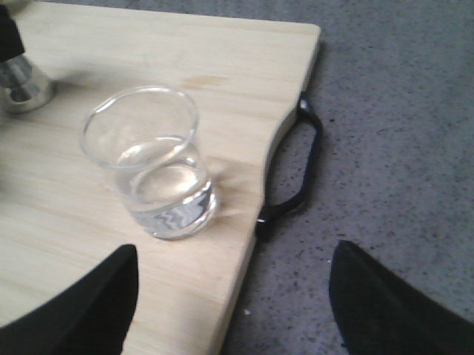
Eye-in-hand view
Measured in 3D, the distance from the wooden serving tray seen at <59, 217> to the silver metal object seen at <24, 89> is 11.2 centimetres.
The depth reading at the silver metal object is 25.1 centimetres.
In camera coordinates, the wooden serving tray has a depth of 19.3 centimetres.
